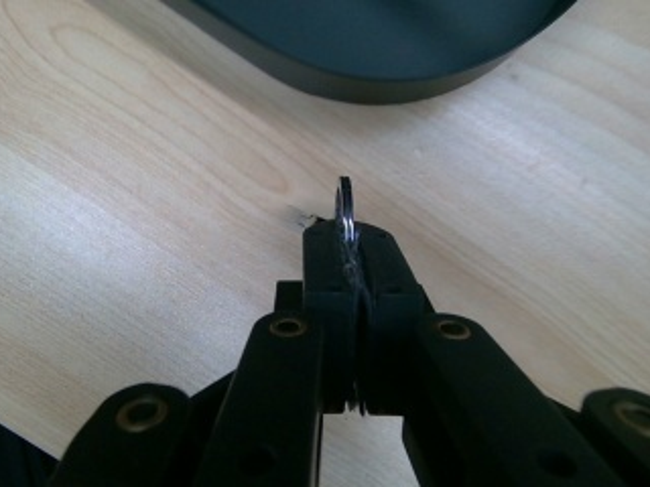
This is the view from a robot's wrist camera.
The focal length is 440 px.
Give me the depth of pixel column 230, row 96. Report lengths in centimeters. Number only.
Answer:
16.0
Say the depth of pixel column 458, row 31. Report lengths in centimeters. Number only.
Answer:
16.1
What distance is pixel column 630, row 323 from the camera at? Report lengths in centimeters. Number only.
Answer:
16.9
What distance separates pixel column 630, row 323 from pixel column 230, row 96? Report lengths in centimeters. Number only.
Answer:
17.2
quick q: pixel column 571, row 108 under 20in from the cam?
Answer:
yes
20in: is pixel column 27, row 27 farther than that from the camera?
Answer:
no
